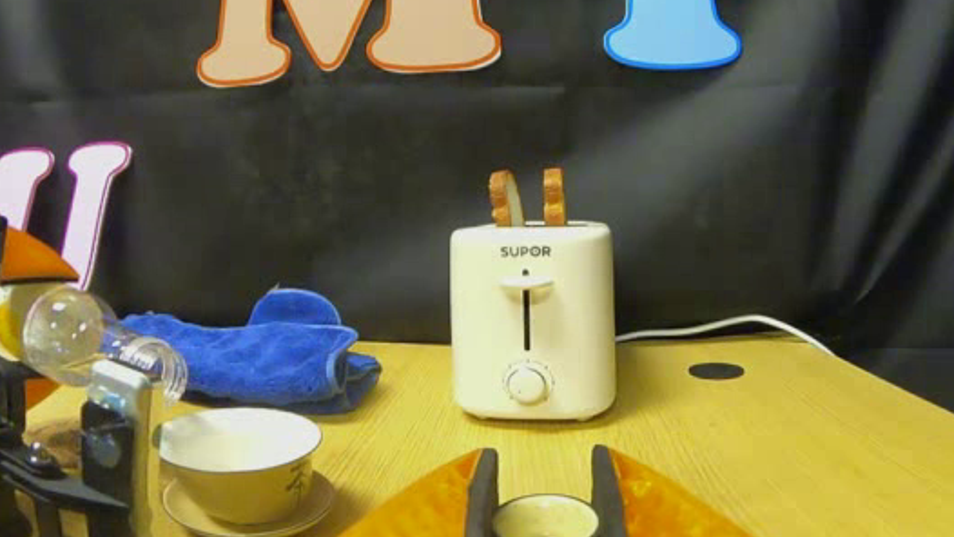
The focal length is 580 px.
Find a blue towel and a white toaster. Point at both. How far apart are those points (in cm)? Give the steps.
Blue towel: pixel (280, 363), depth ≈ 44.7 cm
White toaster: pixel (528, 267), depth ≈ 43.1 cm
Offset across the image ≈ 24.1 cm
Depth offset = 44.7 - 43.1 = 1.6 cm
Straight-line distance = sqrt(offset across the image^2 + depth offset^2) = sqrt(24.1^2 + 1.6^2) = 24.2 cm
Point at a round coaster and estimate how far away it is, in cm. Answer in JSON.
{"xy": [182, 508], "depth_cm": 22.0}
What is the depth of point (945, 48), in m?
0.60
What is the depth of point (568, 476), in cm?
33.8
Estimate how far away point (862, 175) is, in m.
0.64
